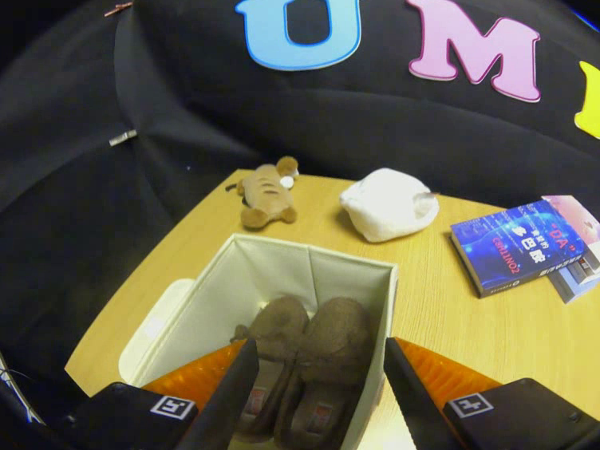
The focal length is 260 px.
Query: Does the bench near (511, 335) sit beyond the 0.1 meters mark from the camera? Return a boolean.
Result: True
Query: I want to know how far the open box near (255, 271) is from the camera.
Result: 0.309 meters.
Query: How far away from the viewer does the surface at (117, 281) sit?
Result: 0.741 meters.
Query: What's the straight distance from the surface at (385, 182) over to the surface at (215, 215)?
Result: 0.404 meters.
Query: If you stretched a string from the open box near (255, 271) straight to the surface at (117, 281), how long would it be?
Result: 0.751 meters.
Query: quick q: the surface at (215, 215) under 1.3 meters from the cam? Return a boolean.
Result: True
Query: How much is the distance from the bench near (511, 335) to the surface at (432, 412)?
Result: 0.379 meters.
